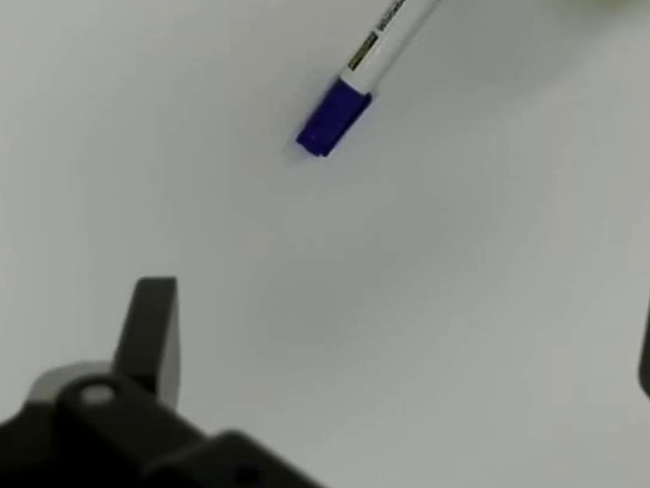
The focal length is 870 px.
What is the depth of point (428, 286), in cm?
46.8
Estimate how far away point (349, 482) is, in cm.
52.2
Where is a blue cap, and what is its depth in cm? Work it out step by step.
Position in the image: (341, 107)
Edge pixels: (306, 150), (355, 89)
Size in pixels = sqrt((355 - 306)**2 + (150 - 89)**2) = 78 px
Physical size ~ 3.7 cm
Depth = focal length * physical size / size in pixels = 870 * 3.7 / 78 = 41.3 cm
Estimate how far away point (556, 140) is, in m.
0.44
